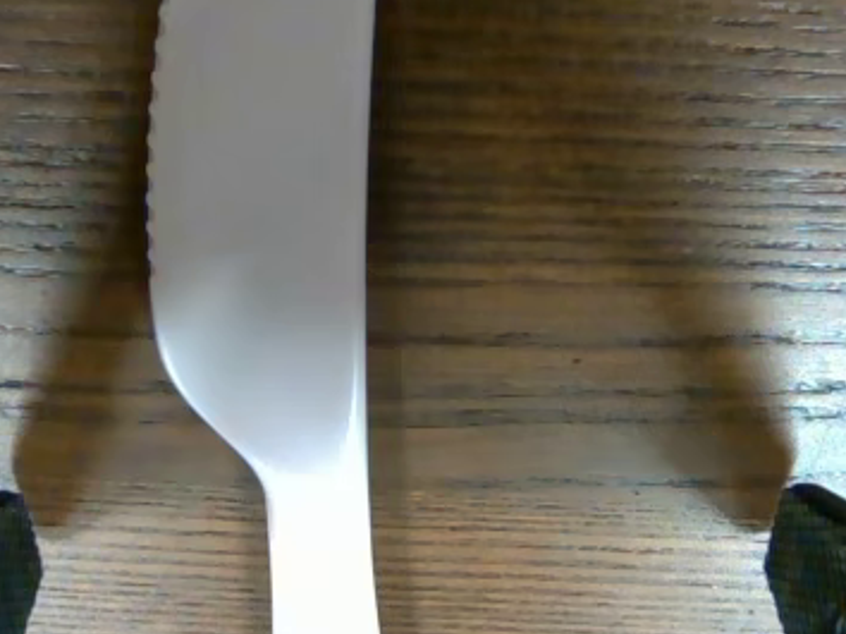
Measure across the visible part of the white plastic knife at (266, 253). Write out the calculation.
Real span ≈ 2.1 cm
Edges: (151, 253), (361, 253)
Span in the image = 361 − 151 = 210 px
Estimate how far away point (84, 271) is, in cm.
8.7
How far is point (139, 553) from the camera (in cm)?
10.6
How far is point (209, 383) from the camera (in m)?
0.083
